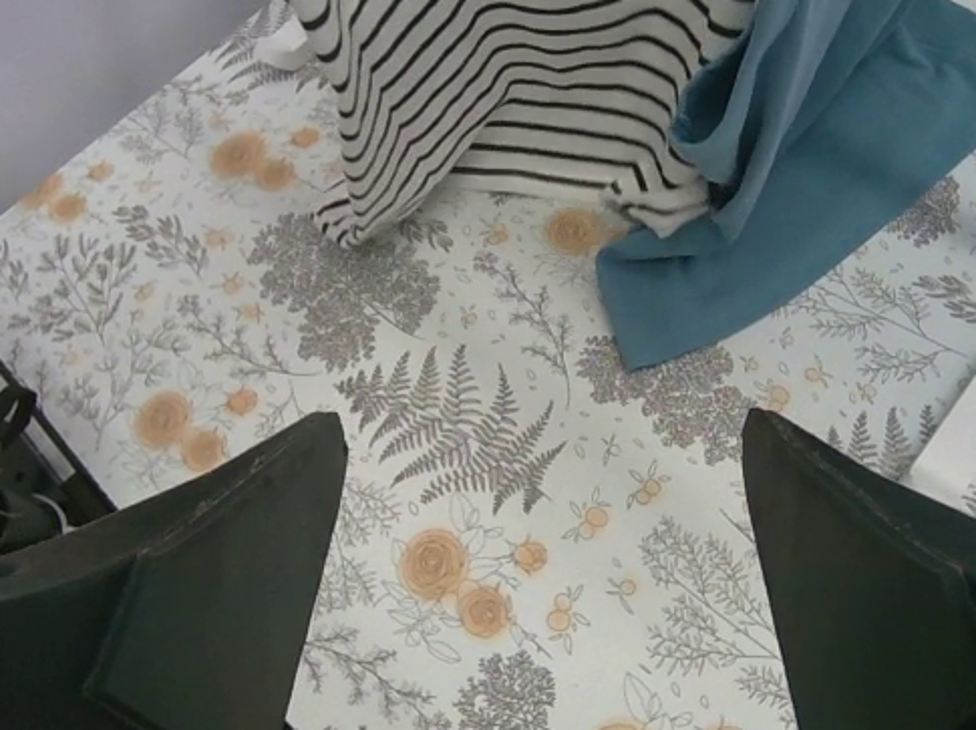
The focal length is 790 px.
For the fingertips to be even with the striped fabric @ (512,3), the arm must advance 31.7 cm.
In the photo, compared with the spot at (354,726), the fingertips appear higher.
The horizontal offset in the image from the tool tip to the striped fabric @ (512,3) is 2.0 cm to the left.
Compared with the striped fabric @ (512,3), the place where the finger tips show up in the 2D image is lower.
